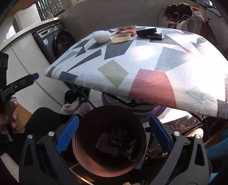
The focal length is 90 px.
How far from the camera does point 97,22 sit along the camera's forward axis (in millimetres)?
929

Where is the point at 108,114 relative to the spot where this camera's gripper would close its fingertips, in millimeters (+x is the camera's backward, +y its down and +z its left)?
(-213, 56, 24)

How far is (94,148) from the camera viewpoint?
1.080 ft

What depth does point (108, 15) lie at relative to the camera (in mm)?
859

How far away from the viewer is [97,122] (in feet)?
1.17

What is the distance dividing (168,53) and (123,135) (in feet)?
1.23

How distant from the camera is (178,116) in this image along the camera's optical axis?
0.49 metres

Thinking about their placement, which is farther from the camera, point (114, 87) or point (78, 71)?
point (78, 71)

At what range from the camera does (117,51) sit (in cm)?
25.2

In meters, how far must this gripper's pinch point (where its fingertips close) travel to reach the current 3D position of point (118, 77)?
0.08

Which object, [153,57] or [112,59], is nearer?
[153,57]

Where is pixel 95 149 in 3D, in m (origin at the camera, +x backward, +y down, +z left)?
(-0.325, 0.266, 0.086)

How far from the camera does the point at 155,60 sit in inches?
7.05

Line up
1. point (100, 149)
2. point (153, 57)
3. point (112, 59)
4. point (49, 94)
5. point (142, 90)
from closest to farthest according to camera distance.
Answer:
point (142, 90), point (153, 57), point (112, 59), point (100, 149), point (49, 94)

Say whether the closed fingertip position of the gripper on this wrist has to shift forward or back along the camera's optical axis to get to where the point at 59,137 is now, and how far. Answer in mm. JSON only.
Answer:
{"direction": "back", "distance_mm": 68}

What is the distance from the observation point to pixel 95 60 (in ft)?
0.82

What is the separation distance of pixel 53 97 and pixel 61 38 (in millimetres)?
745

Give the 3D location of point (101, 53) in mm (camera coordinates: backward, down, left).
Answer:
(-274, -127, 41)

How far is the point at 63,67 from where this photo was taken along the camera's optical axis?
0.984 feet

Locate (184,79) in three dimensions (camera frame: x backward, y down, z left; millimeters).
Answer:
(-124, -21, -131)

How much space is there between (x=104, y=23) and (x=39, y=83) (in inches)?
43.17

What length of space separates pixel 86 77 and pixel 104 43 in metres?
0.22

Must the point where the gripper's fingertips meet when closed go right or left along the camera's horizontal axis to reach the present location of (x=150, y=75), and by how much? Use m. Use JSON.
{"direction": "right", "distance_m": 0.066}

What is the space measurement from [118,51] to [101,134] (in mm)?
372

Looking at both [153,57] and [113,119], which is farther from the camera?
[113,119]

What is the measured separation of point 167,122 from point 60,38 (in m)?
1.38

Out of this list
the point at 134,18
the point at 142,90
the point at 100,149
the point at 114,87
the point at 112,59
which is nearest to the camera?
the point at 142,90
